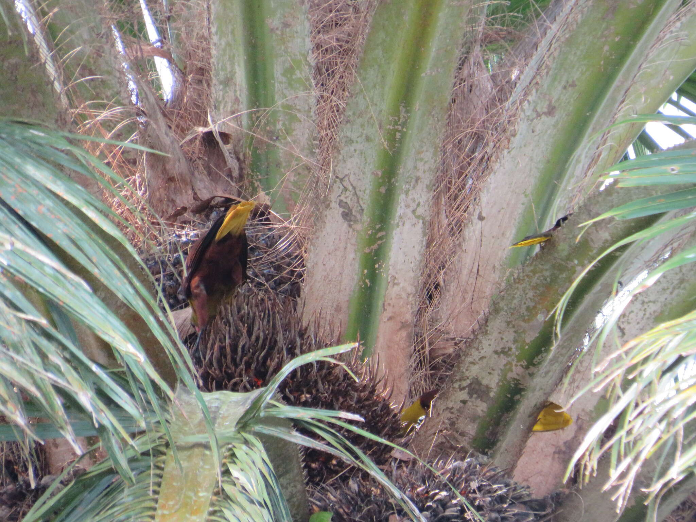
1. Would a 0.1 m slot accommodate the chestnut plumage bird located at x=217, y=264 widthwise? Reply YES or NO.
NO.
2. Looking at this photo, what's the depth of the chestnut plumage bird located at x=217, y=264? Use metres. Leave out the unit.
2.00
